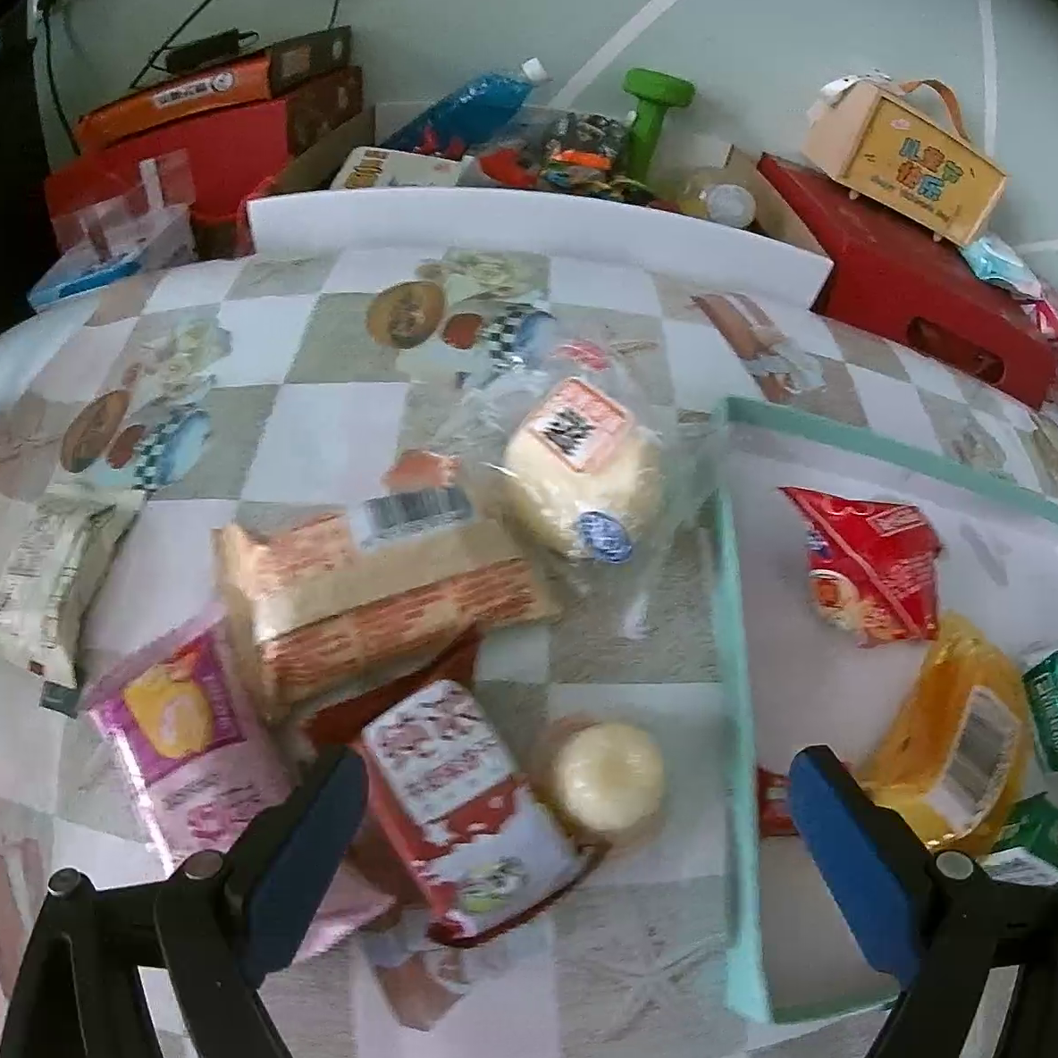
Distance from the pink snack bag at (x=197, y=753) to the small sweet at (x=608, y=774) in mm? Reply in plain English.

Approximately 108 mm.

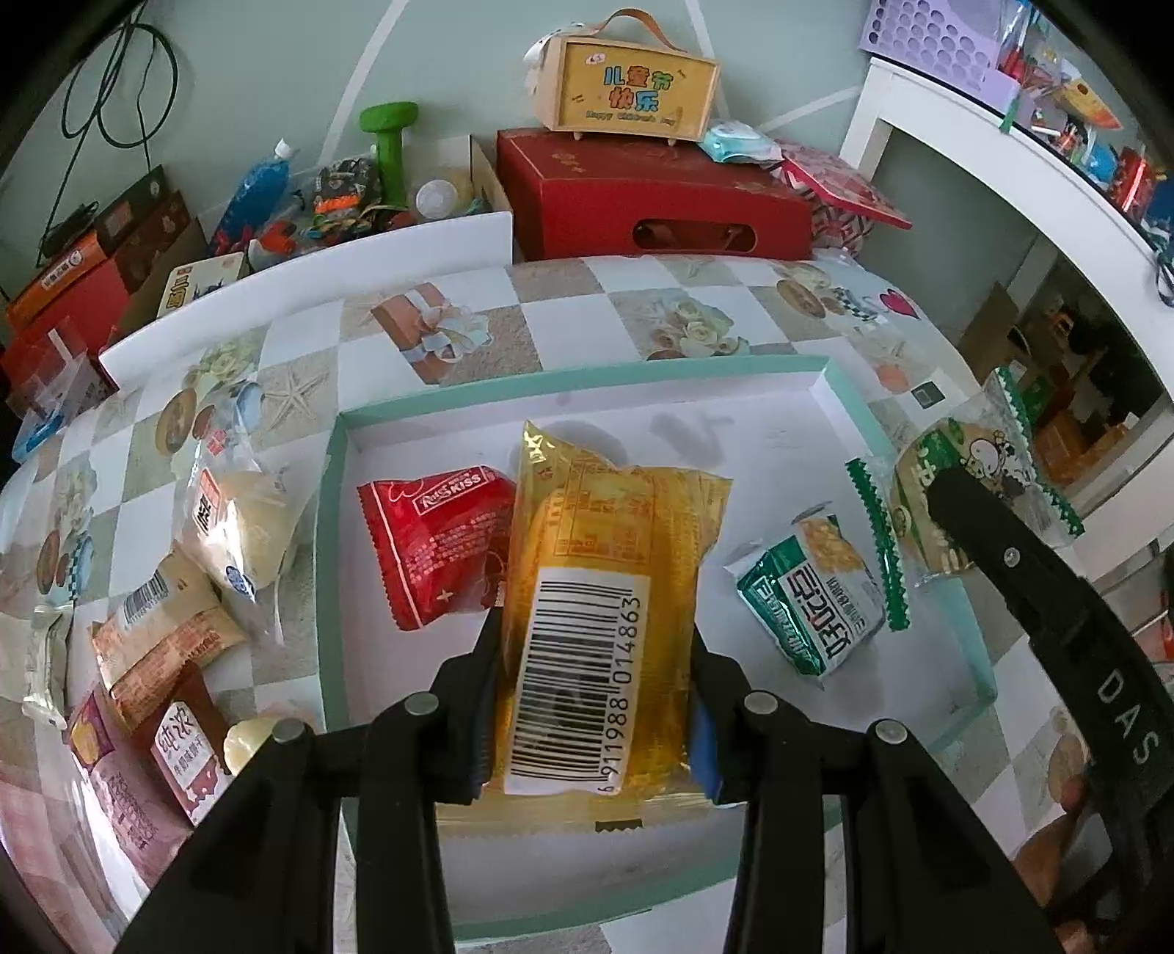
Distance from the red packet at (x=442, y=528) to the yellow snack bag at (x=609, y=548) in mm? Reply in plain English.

Approximately 73 mm.

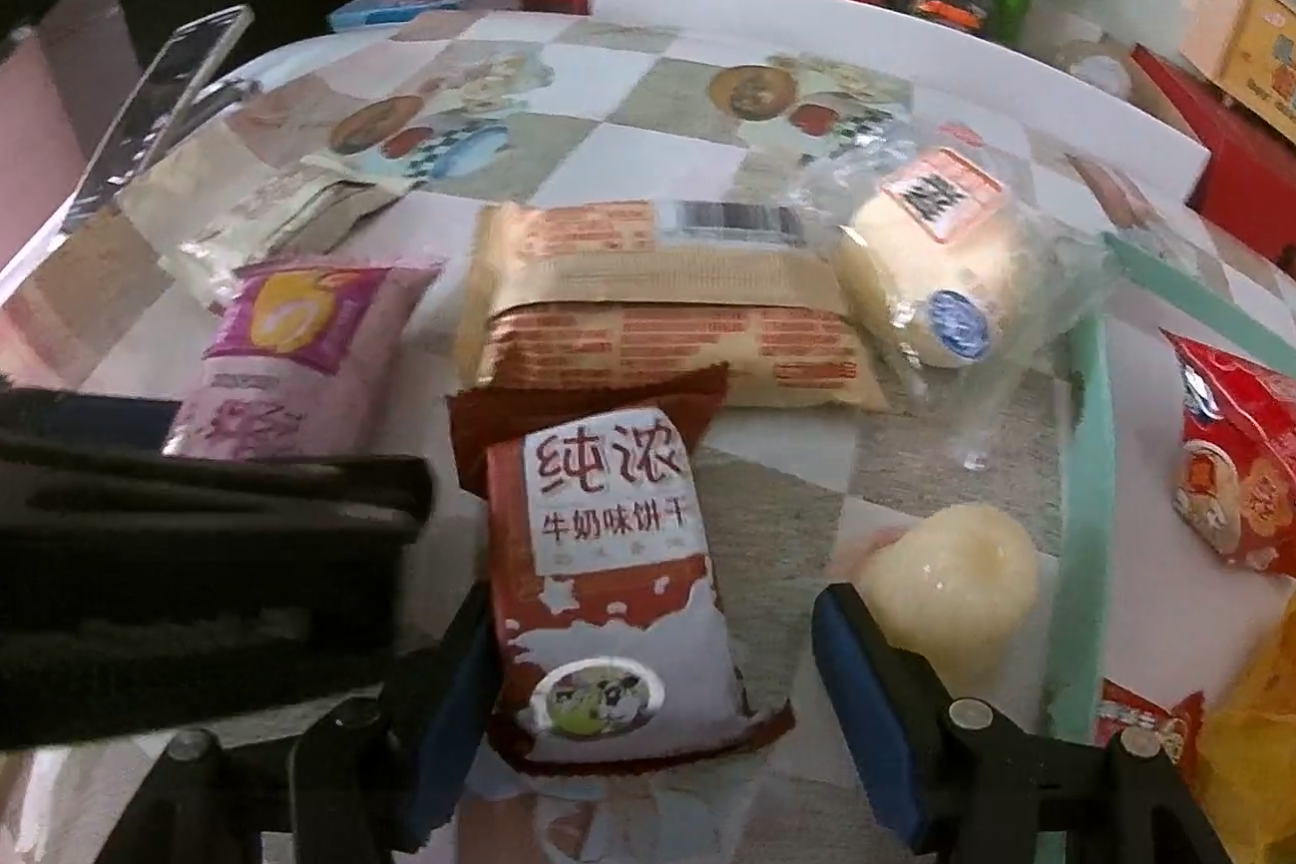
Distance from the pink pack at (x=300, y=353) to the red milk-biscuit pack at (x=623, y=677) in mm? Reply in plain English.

Approximately 97 mm.

